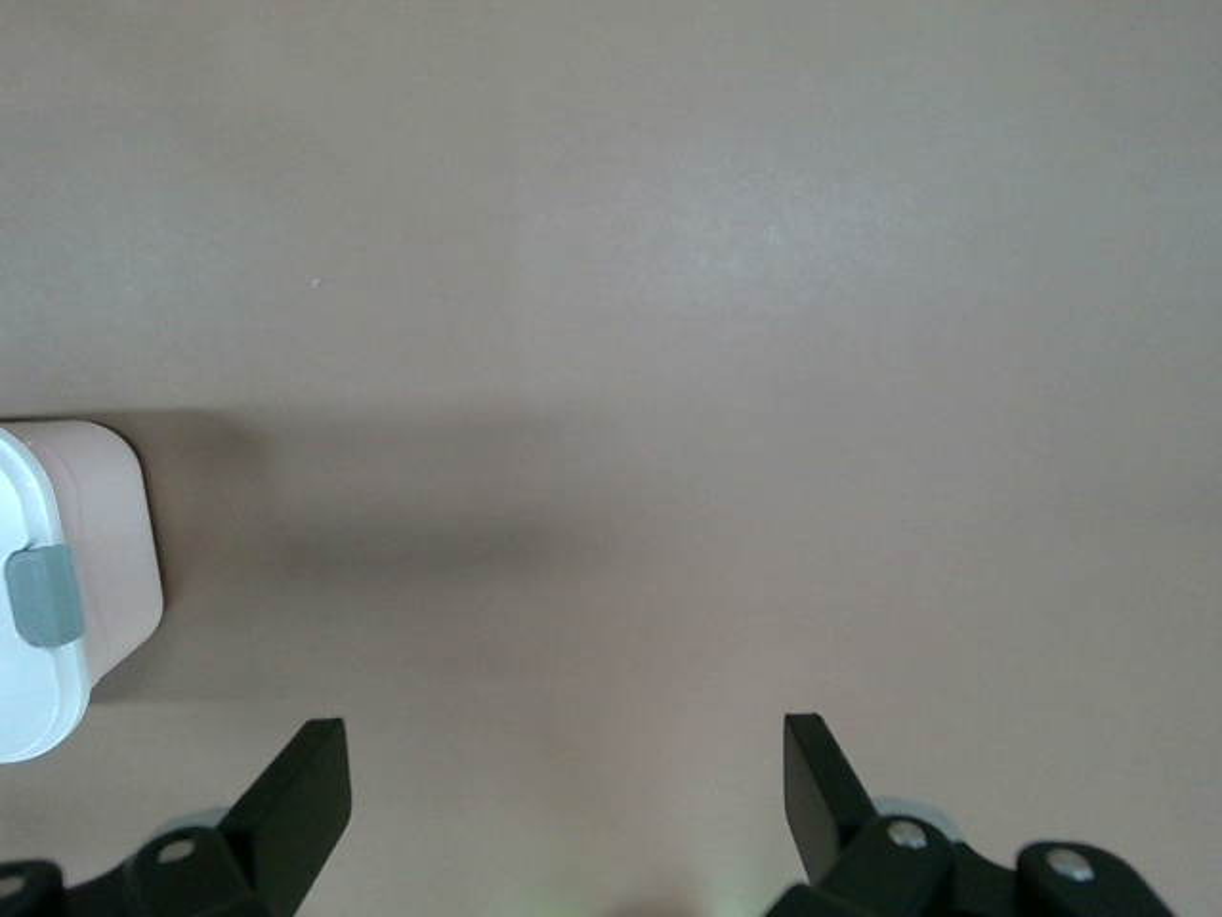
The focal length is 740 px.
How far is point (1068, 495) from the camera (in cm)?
60.1
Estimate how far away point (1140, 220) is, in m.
0.557
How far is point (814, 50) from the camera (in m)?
0.538
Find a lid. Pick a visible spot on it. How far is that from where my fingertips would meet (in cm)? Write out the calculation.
Where the fingertips would meet: at (566, 730), depth ~ 16.4 cm
Lid: at (44, 669), depth ~ 48.0 cm
Forward = object depth - fingertip depth = 48.0 - 16.4 = 31.6 cm
Right of the fingertips ~ -36.3 cm
Down from the fingertips ~ 7.7 cm
Straight-line distance = sqrt(forward**2 + right**2 + down**2) = sqrt(31.6**2 + (-36.3)**2 + 7.7**2) = 48.7 cm
